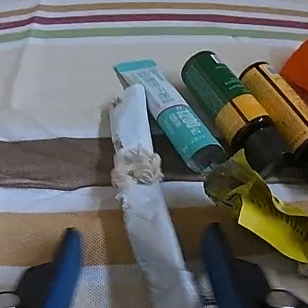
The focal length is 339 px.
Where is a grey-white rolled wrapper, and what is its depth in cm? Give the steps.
Position in the image: (146, 201)
Edge pixels: (122, 213), (166, 201)
Size in pixels = √((166 - 122)² + (213 - 201)²) = 46 px
Actual size ≈ 1.6 cm
Distance = focal length · actual size / size in pixels = 339 · 1.6 / 46 = 11.8 cm
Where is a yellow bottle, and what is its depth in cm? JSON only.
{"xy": [286, 118], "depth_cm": 14.6}
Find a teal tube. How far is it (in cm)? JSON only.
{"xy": [175, 122], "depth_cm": 14.8}
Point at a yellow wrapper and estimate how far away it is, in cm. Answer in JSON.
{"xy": [296, 223], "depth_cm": 11.0}
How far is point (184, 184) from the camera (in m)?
0.143
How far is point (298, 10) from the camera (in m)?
0.258
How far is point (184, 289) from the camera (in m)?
0.096
